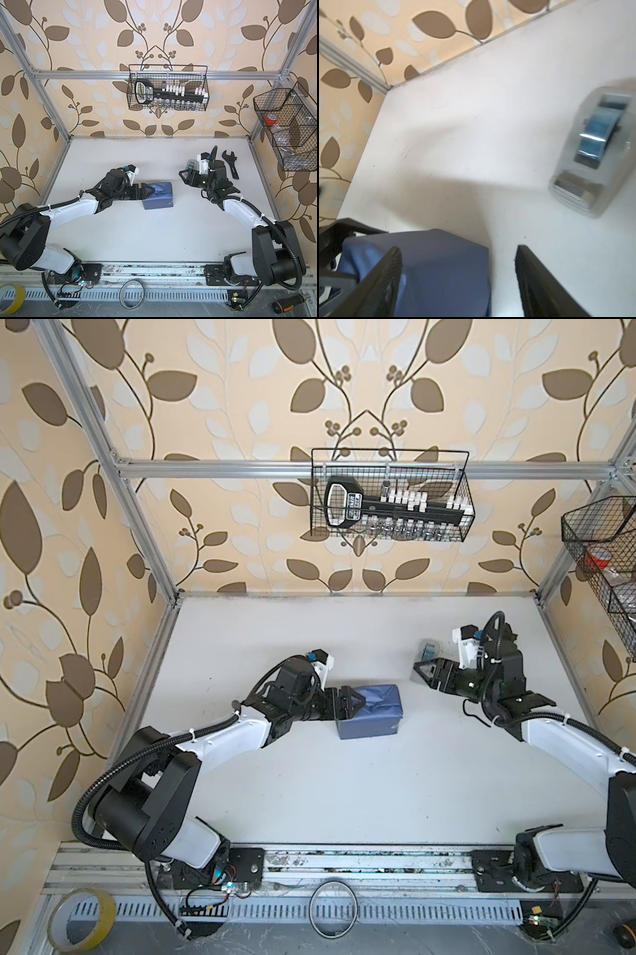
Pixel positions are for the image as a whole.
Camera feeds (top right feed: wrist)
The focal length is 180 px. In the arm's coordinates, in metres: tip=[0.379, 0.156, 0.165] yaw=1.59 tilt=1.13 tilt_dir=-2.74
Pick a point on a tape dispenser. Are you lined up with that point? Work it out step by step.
Tape dispenser: at (594, 156)
Where the gripper would land if lowered vertically: (543, 258)
Error right in the picture ≈ 0.077 m
Error up in the picture ≈ 0.077 m
Picture right, in the arm's axes = (cos(yaw), sin(yaw)) = (cos(1.59), sin(1.59)) = (-0.019, 1.000)
Picture up, in the arm's axes = (-sin(yaw), cos(yaw)) = (-1.000, -0.019)
Move = error right × picture right + error up × picture up = 0.077 × (-0.019, 1.000) + 0.077 × (-1.000, -0.019) = (-0.078, 0.076) m
Target = tip + move = (0.379, 0.156) + (-0.078, 0.076) = (0.301, 0.232) m
Length of the move = √((-0.078)² + 0.076²) = 0.109 m
Lined up (within 0.02 m)? 0.109 ≥ 0.02, so no
